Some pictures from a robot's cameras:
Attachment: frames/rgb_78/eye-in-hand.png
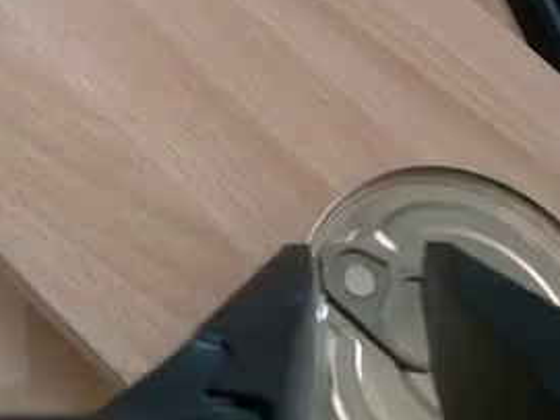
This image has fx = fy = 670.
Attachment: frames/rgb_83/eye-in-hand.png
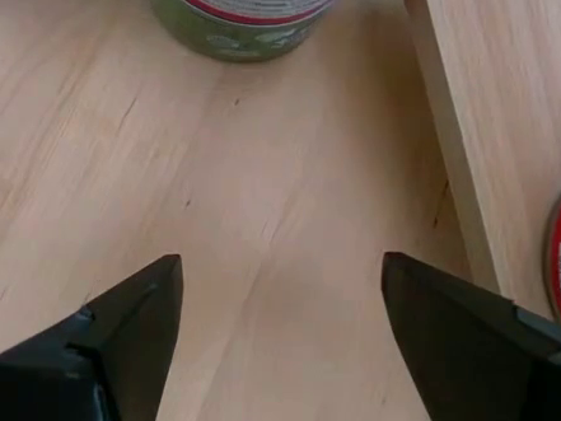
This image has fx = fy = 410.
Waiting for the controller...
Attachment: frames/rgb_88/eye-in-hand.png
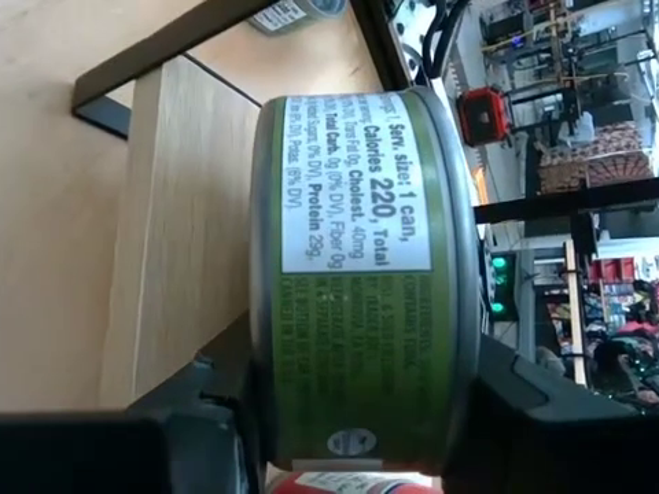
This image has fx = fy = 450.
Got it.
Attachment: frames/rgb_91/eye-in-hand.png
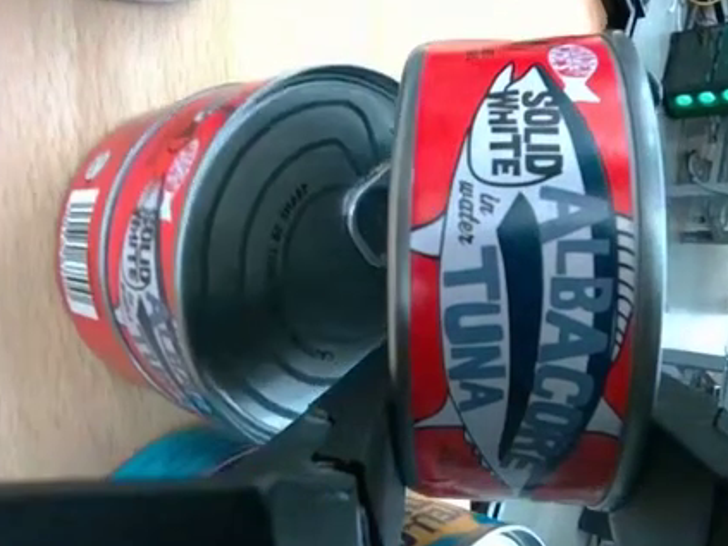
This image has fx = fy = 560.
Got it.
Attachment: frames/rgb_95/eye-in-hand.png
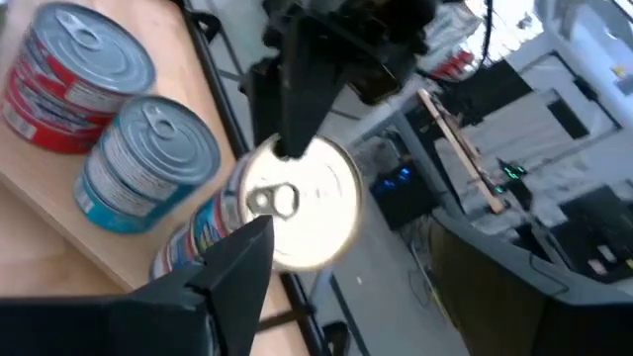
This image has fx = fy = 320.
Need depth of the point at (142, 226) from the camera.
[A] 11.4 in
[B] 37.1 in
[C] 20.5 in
[A] 11.4 in
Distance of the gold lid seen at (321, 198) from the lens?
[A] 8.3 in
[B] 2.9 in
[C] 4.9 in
[A] 8.3 in
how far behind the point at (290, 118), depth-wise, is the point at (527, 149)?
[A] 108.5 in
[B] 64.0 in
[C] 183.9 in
[A] 108.5 in
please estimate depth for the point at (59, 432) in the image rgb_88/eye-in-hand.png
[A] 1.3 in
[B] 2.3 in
[A] 1.3 in
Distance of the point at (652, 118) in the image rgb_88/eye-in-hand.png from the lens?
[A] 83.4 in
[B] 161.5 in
[B] 161.5 in
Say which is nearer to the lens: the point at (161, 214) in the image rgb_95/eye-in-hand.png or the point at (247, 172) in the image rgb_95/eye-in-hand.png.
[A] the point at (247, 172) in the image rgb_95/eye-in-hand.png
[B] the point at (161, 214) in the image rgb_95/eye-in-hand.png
[A] the point at (247, 172) in the image rgb_95/eye-in-hand.png
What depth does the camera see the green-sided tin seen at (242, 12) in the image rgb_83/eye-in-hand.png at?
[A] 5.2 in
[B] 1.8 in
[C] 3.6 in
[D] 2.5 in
[A] 5.2 in
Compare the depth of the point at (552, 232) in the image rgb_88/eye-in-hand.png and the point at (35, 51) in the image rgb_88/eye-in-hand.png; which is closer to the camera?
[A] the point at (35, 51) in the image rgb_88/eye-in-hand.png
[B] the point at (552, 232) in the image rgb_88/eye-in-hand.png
[A] the point at (35, 51) in the image rgb_88/eye-in-hand.png
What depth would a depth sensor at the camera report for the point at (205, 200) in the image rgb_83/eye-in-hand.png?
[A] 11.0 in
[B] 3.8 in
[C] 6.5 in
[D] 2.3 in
[C] 6.5 in
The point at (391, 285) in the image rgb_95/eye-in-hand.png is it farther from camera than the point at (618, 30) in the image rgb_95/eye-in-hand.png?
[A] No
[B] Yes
[A] No
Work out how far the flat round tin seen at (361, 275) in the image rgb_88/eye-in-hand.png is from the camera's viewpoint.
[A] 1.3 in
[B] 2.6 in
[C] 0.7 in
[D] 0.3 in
[B] 2.6 in
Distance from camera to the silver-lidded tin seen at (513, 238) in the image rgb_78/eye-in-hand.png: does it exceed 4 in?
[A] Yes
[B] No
[A] Yes
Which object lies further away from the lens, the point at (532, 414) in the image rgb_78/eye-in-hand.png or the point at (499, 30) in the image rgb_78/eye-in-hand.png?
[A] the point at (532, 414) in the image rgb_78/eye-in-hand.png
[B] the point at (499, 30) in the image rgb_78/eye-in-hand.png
[B] the point at (499, 30) in the image rgb_78/eye-in-hand.png
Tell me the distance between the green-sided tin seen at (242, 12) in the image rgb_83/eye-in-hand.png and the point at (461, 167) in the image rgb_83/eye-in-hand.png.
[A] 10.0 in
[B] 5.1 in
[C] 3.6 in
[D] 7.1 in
[C] 3.6 in
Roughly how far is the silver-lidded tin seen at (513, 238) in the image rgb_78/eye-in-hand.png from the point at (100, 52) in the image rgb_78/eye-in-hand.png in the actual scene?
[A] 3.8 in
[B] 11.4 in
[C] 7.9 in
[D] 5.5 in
[D] 5.5 in
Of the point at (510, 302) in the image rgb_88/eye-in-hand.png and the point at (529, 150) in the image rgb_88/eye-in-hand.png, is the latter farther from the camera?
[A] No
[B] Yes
[B] Yes
